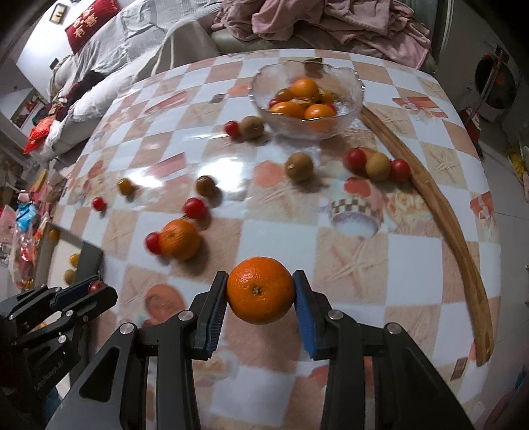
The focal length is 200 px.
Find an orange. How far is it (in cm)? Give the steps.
Location: (260, 290)
Endpoints: (228, 303), (291, 278)
Size in the image = √((291 − 228)² + (303 − 278)²) = 68 px
Actual size ≈ 3.6 cm
Depth = focal length × actual size ÷ size in the image = 200 × 3.6 ÷ 68 = 10.6 cm
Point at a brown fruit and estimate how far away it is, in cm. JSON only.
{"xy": [298, 166], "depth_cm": 17.0}
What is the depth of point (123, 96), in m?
0.37
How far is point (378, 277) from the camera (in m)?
0.15
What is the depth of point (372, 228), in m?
0.16
